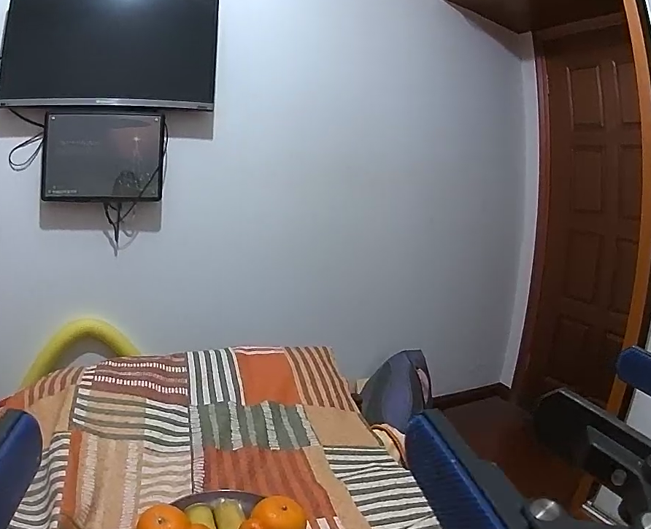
> For this image, determine the depth of the striped patchwork blanket at (115, 471). Give it in m.
0.55 m
> How much distance lies between the spot at pixel (355, 294) and the big orange at (160, 527), point to point in m?
1.48 m
> Need the closer of the big orange at (160, 527) and the spot at pixel (355, 294) to the camera.
the big orange at (160, 527)
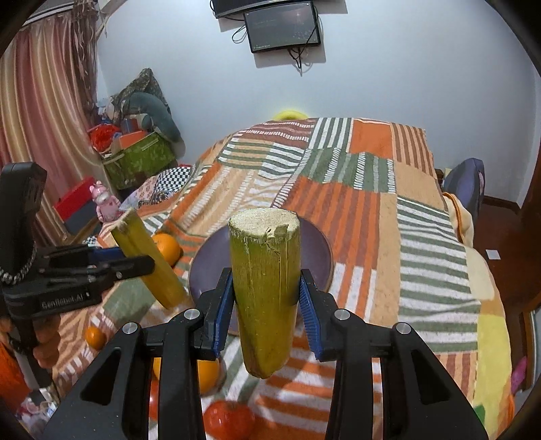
> For this image, determine the depth of the green box at (138, 160). Give it in m.
1.24 m
> How much distance lies between the spot at pixel (347, 274) and the purple plate at (314, 250), point to point in m?
0.05 m
> Need the closer of the spot at pixel (347, 274) and the spot at pixel (364, 87) to the camera.
the spot at pixel (347, 274)
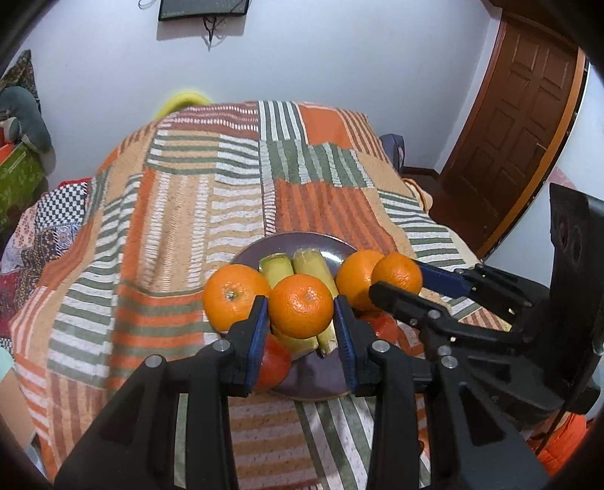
> For this image, determine the depth of the spot at pixel (325, 255). Give it in m.
0.28 m
> How much distance lies between the spot at pixel (453, 291) and the dark purple plate at (332, 381), point to point in m?
0.13 m
> Need the closer of the spot at pixel (453, 291) and the dark purple plate at (332, 381) to the camera.
the spot at pixel (453, 291)
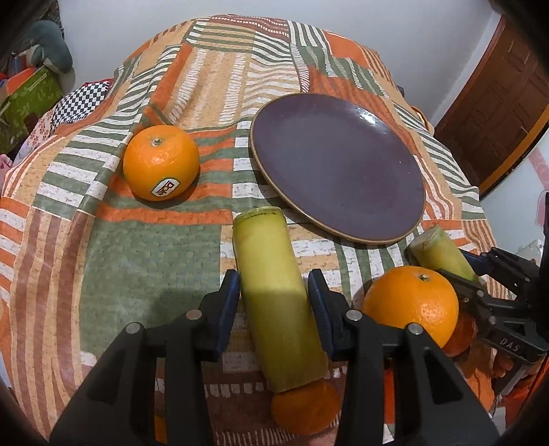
> For this image, determine the depth of the spot at pixel (423, 117). Give it in m.
0.40 m
> How much distance lies between the empty purple plate at (338, 165) and the smooth yellow-green corn cob at (275, 288), point to point in m?
0.14 m
> Need the closer of the smooth yellow-green corn cob at (275, 288) and the empty purple plate at (338, 165) to the camera.
the smooth yellow-green corn cob
